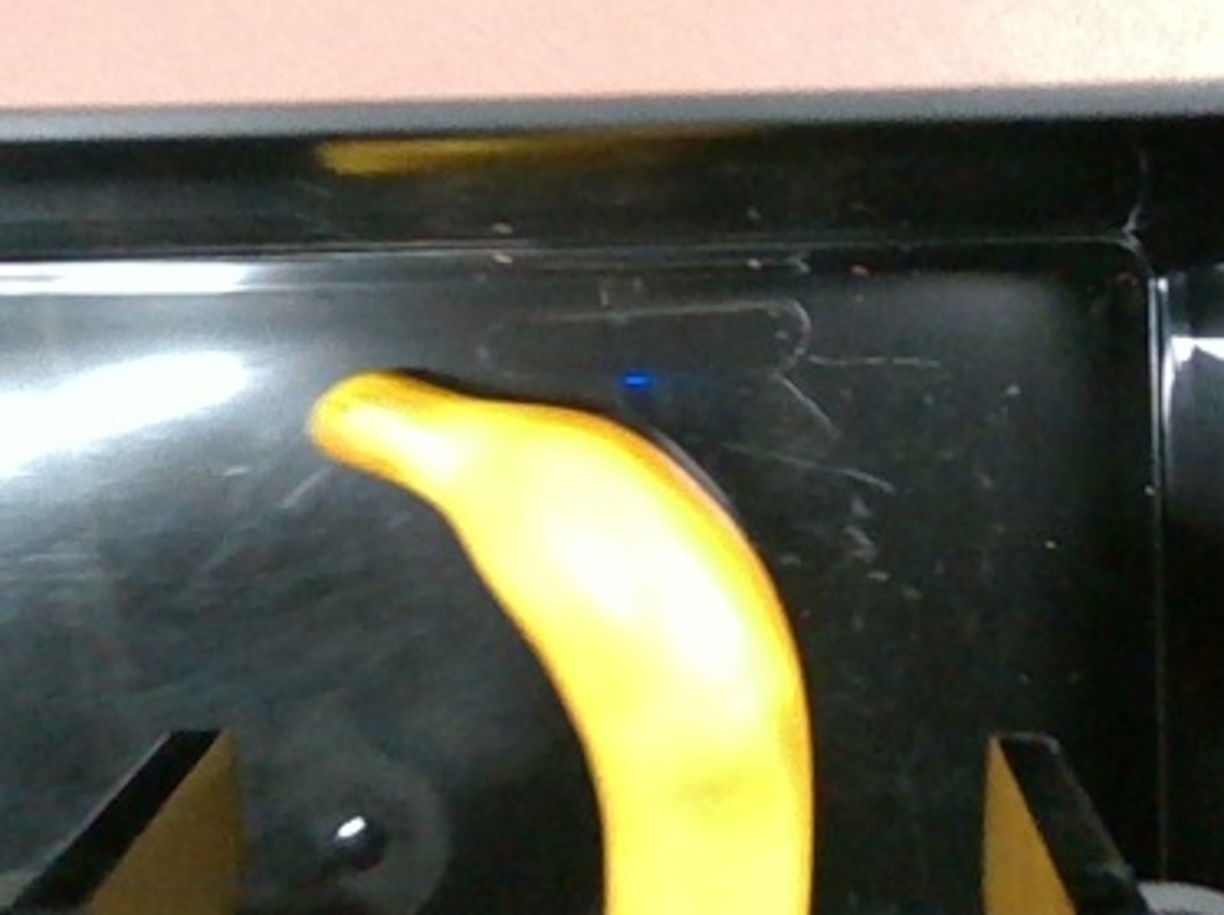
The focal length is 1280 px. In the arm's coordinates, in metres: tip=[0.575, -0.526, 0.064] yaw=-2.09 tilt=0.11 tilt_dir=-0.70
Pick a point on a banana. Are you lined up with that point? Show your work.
Banana: pixel (651, 614)
Where the gripper would land: (622, 736)
Error right in the image ≈ 0.005 m
Error up in the image ≈ 0.019 m
Image right, in the arm's axes = (cos(yaw), sin(yaw)) = (cos(-2.09), sin(-2.09)) = (-0.496, -0.868)
Image up, in the arm's axes = (-sin(yaw), cos(yaw)) = (0.868, -0.496)
Move = error right × image right + error up × image up = 0.005 × (-0.496, -0.868) + 0.019 × (0.868, -0.496) = (0.014, -0.014) m
Target = tip + move = (0.575, -0.526) + (0.014, -0.014) = (0.589, -0.540) m
Length of the move = √(0.014² + (-0.014)²) = 0.01980 m
Lined up (within 0.02 m)? 0.01980 < 0.02, so yes
